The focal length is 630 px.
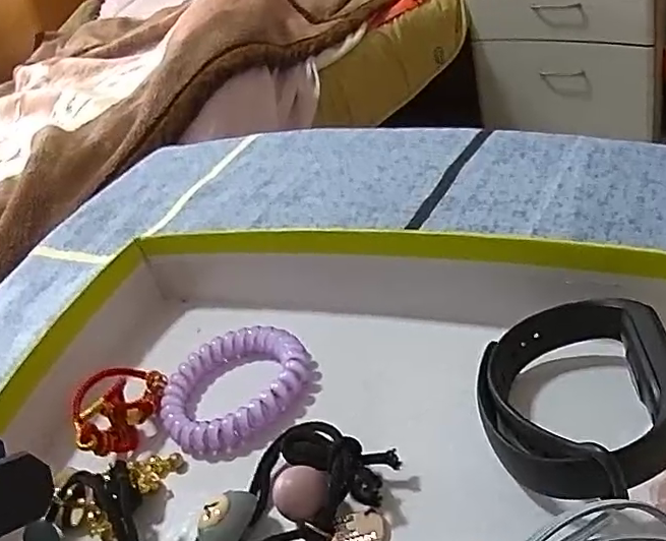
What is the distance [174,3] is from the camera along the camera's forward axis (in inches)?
65.55

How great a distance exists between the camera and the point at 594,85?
117.5 cm

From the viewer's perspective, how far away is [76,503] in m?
0.18

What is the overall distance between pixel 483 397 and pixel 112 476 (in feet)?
0.37

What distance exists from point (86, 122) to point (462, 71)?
812 millimetres

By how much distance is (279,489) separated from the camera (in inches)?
6.08

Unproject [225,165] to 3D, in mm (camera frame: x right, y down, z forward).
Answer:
(-67, -65, 378)

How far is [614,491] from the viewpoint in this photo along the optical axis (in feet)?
0.40

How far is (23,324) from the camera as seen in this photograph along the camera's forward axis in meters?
0.31

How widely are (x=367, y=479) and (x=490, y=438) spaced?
0.03 m

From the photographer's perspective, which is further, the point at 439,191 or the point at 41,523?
the point at 439,191

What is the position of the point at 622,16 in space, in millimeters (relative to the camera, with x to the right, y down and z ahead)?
(509, -520, 1054)

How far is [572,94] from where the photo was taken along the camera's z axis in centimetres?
120.9

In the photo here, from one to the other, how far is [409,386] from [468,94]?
1.31 meters

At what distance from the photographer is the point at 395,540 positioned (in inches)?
5.73

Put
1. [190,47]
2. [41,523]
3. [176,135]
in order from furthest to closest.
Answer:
[190,47] > [176,135] > [41,523]

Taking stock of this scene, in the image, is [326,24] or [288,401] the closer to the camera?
[288,401]

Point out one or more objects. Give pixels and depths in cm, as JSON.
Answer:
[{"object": "black wristband", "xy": [590, 387], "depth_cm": 16.5}, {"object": "dark bead", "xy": [46, 540], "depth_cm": 17.4}]
